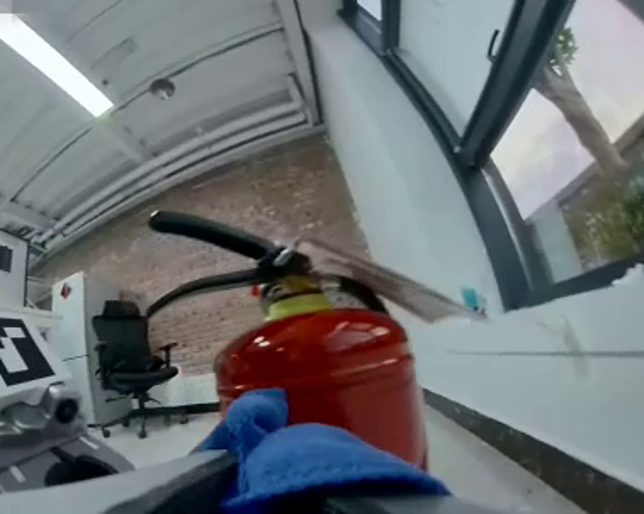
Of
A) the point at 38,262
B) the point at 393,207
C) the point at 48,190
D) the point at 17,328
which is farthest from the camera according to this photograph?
the point at 38,262

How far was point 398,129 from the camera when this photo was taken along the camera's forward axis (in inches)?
50.38

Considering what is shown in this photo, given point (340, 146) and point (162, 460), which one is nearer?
point (162, 460)

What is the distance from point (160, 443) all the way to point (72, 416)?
1520mm

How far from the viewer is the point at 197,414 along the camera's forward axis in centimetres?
177.1

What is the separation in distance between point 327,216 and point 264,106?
1.42 meters

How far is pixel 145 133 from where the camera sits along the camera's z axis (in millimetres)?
2313

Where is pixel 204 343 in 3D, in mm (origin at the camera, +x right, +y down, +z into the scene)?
(-1072, 778, 2094)

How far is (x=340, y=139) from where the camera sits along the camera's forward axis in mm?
2245

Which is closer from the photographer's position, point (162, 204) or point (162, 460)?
point (162, 460)

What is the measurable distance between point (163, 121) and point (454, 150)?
262.1cm

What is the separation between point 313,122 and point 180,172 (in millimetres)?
1511

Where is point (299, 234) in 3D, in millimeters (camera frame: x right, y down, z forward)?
(-196, -203, 2389)

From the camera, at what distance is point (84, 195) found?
100.27 inches

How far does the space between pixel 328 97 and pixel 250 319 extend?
6.660 ft

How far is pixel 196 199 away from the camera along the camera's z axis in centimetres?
261.8

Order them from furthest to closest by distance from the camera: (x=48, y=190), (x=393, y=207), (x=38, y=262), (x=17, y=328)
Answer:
(x=38, y=262) → (x=48, y=190) → (x=393, y=207) → (x=17, y=328)

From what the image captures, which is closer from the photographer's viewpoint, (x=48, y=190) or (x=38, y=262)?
(x=48, y=190)

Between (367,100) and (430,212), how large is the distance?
2.356 ft

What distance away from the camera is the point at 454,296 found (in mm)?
982

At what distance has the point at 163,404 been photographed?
184.8 centimetres

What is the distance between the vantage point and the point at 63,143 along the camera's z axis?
1.86 meters

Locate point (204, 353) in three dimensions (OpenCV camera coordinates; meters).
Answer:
(-1.066, 0.870, 2.061)
